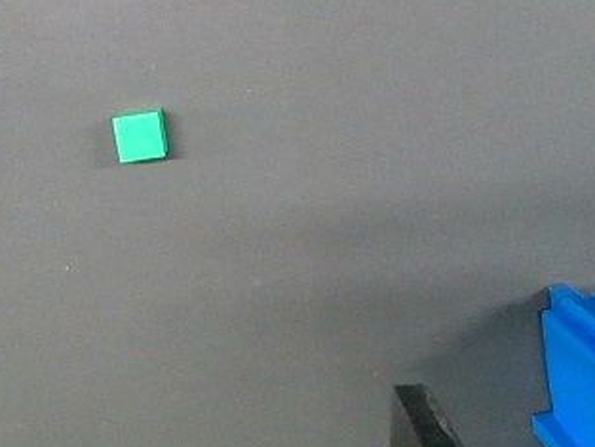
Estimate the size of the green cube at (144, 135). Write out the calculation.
Physical span: about 3.8 cm
Edges: (117, 139), (166, 133)
Span in the image = sqrt((166 - 117)^2 + (139 - 133)^2) = 49 px
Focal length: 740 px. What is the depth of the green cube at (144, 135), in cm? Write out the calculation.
Depth = focal length * physical span / span in the image = 740 * 3.8 / 49 = 57.4 cm
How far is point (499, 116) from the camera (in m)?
0.60
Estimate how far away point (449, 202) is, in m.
0.61
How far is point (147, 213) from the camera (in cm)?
60.9
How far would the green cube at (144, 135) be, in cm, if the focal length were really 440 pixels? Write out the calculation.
Depth = focal length * physical span / span in the image = 440 * 3.8 / 49 = 34.1 cm
